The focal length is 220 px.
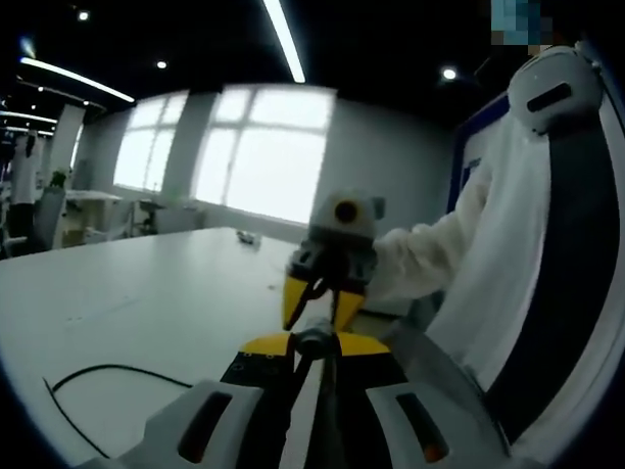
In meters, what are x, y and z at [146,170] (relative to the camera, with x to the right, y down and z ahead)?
(-2.687, -1.050, 2.626)

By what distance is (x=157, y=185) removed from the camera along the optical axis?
2613mm

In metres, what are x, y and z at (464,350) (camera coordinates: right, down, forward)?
(0.187, 0.143, 0.188)

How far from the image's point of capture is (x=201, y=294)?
659 millimetres

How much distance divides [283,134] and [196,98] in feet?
5.261

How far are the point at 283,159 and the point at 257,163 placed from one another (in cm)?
32.5

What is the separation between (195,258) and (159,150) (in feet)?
9.106

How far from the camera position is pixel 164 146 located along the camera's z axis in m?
2.556

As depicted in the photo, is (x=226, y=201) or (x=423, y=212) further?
(x=226, y=201)

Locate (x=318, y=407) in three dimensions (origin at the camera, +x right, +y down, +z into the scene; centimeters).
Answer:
(1.0, 32.2, 30.9)

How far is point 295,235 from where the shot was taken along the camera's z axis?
8.166ft

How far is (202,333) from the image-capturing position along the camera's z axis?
1.518 feet

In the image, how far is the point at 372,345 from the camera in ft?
0.285

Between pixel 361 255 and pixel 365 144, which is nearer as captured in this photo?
pixel 361 255

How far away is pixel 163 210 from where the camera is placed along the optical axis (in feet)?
4.315

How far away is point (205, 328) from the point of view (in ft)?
1.600

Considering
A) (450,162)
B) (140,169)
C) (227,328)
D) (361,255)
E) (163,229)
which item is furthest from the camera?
(140,169)

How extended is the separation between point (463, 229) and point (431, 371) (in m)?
0.246

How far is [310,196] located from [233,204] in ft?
3.233

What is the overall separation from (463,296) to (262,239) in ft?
6.027

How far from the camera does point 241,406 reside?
45 mm

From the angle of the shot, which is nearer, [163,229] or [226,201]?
[163,229]

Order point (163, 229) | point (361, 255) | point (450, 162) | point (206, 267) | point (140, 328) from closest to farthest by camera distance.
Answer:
point (361, 255) < point (140, 328) < point (206, 267) < point (163, 229) < point (450, 162)
